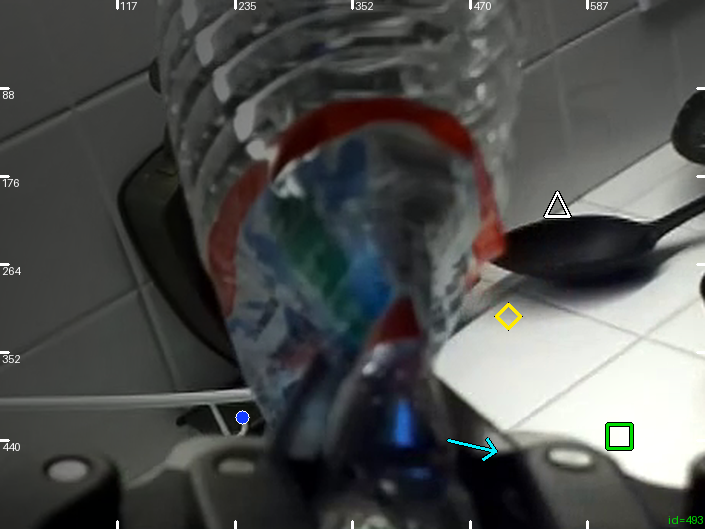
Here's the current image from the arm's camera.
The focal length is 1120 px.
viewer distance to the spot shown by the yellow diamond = 737 millimetres
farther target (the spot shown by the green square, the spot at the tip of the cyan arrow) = the spot shown by the green square
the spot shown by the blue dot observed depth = 645 millimetres
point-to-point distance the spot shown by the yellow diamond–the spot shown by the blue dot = 191 millimetres
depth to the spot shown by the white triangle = 833 millimetres
